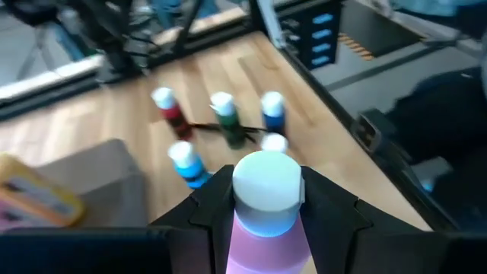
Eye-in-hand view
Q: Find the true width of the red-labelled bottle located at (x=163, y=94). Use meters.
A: about 0.029 meters
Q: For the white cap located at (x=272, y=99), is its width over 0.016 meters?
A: yep
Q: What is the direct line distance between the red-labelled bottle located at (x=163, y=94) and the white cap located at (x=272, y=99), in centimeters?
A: about 16.9 centimeters
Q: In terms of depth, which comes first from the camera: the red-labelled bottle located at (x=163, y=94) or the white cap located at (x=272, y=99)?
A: the white cap
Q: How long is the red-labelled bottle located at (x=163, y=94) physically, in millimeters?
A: about 103 millimeters
